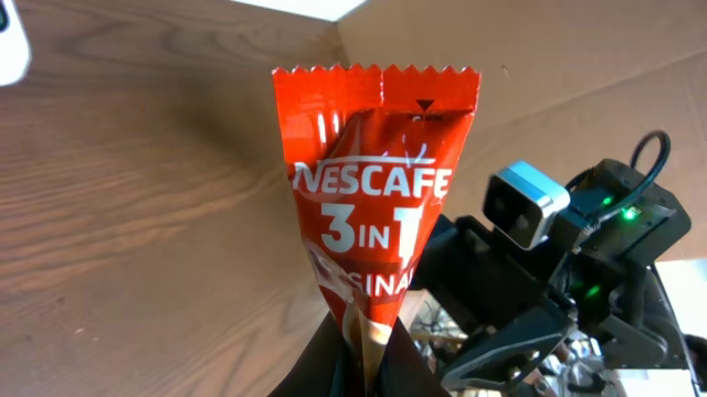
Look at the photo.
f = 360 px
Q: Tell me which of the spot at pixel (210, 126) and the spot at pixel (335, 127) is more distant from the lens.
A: The spot at pixel (210, 126)
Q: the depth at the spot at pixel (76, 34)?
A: Roughly 16.8 inches
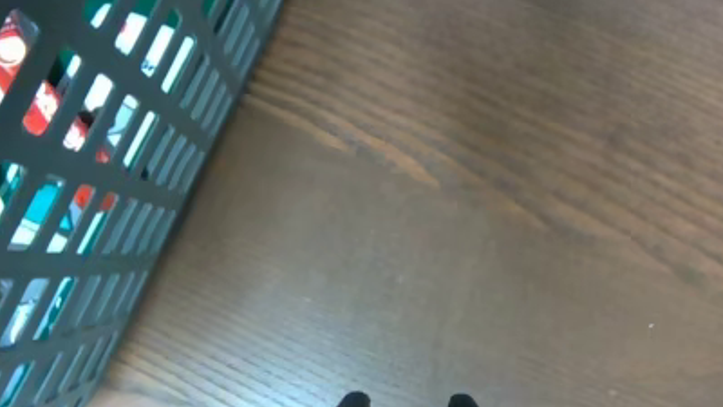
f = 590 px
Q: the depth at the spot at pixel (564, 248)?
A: Roughly 14.6 inches
